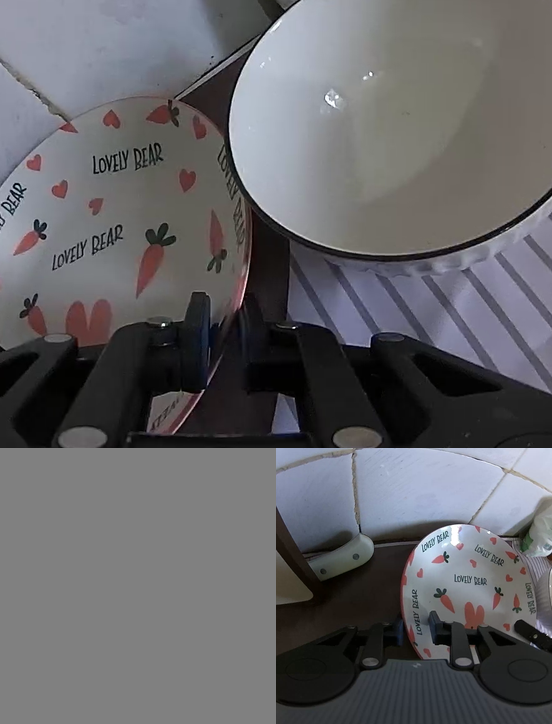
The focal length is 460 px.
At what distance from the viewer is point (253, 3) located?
0.800 feet

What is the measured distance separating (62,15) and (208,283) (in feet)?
0.524

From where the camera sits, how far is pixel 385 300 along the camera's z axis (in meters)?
0.156

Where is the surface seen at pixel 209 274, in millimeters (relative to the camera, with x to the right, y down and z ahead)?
(-24, 18, 166)

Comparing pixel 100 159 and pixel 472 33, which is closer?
pixel 472 33

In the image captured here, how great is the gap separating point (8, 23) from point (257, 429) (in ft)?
0.728

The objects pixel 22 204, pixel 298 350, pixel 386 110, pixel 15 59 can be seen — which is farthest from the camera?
pixel 22 204

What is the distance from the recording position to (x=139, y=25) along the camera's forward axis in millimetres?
226

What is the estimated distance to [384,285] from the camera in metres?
0.159

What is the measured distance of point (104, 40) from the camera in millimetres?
223

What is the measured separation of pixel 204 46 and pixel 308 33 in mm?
113

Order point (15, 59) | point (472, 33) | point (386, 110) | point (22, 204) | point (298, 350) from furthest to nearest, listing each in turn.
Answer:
1. point (22, 204)
2. point (15, 59)
3. point (386, 110)
4. point (472, 33)
5. point (298, 350)

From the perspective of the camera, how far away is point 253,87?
152 millimetres

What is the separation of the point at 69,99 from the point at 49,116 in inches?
0.65

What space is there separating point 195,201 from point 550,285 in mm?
137

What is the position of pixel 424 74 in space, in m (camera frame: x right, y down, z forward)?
(0.056, -0.054, 0.157)

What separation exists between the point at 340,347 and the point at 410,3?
128mm

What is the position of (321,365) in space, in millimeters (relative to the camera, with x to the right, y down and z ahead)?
(8, 26, 81)

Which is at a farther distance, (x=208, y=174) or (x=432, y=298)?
(x=208, y=174)

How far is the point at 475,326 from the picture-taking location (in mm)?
138

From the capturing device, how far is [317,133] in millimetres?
158

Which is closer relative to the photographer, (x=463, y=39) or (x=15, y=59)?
(x=463, y=39)

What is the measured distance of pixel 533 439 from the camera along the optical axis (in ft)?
0.178
